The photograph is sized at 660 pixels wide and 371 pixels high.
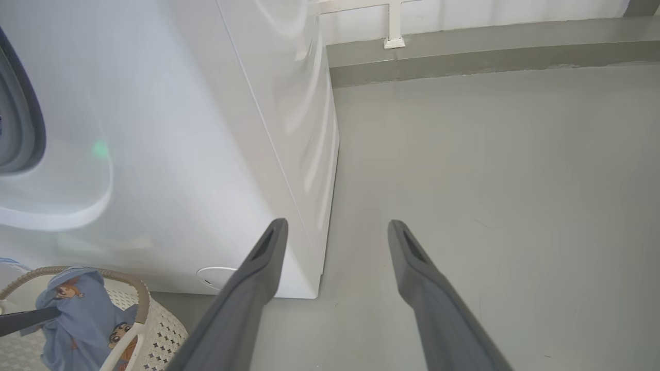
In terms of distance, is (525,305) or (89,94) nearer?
(89,94)

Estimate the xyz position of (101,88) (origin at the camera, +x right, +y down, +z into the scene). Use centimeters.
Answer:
(-13.5, -5.7, 14.4)

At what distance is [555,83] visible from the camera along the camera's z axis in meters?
0.662

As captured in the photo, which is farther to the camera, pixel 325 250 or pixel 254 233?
pixel 325 250

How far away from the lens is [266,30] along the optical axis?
8.47 inches

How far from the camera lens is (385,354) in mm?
315

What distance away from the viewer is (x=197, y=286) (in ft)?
1.207

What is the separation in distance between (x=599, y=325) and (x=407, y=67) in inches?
28.79

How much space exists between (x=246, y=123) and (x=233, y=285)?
0.448ft

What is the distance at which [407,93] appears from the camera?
2.484 feet

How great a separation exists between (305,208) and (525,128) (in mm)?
555

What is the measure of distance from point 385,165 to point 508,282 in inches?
11.99

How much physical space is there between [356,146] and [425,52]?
0.423 m

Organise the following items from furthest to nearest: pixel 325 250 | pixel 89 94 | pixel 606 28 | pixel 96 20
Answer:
pixel 606 28, pixel 325 250, pixel 89 94, pixel 96 20

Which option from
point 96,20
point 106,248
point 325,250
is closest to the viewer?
point 96,20

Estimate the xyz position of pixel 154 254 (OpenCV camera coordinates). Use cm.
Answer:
(-21.2, 8.6, 30.3)

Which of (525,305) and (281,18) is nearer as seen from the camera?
(281,18)

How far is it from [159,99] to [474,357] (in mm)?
182

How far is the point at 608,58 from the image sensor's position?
26.65 inches

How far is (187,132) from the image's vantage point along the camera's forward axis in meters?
0.162

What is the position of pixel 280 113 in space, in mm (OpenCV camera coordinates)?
(-47, -69, 245)

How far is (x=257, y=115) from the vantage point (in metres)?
0.197

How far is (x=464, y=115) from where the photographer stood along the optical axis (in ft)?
2.079
